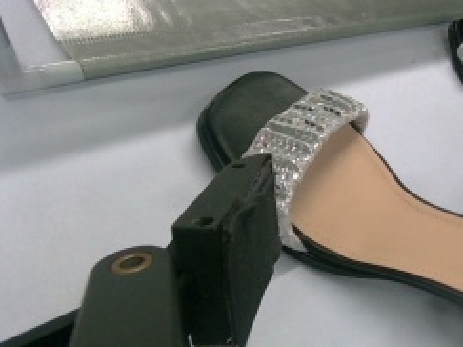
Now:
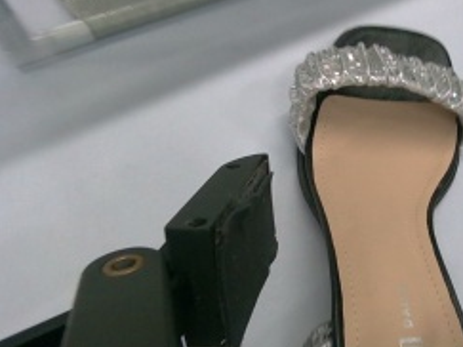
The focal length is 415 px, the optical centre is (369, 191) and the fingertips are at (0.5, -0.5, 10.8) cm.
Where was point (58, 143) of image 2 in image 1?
[26, 167]
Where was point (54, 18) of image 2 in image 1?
[49, 56]
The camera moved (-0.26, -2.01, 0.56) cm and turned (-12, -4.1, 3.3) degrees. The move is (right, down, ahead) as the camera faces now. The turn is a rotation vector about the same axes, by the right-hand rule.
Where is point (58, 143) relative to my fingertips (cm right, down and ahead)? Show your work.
Match in image 1: (26, 167)
Lens distortion: small
Corrected for the turn = (26, 167) rotated by (12, 4.1, -3.3) degrees = (61, 100)
Parallax in y = 100 − 143 = -43 px
Pixels from centre = 100 − 191 = -91 px
Depth = (focal length × move down − pixels from centre × move ahead) ÷ parallax = (415 × (-2.01) − (-91) × 0.56) ÷ (-43) = (-834.15 − (-50.96)) ÷ (-43) = -783.19 ÷ (-43) = 18.2 cm
Right of the camera ≈ -13.8 cm
Down from the camera ≈ -2.1 cm
Offset = (right, down, depth) − fingertips = (-13.8, -2.1, 18.2) − (0.5, -0.5, 10.8) = (-14.3, -1.6, 7.4) cm
Between the fingers? no
